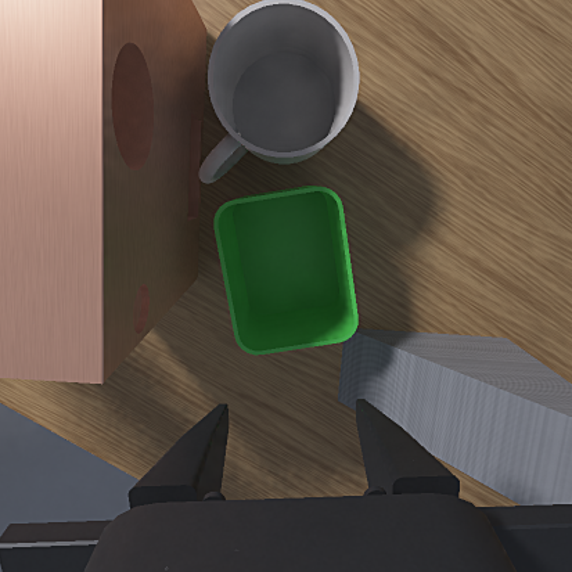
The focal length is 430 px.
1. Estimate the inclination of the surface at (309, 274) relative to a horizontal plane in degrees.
0
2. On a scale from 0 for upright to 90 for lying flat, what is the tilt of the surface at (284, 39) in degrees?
0
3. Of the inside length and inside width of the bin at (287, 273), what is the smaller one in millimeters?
77
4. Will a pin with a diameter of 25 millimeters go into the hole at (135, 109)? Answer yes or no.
Yes
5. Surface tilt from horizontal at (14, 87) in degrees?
0
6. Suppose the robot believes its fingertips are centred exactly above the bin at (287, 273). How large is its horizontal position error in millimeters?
20
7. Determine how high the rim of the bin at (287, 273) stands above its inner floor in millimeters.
78
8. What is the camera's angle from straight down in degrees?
14
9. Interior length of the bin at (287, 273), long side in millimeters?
98
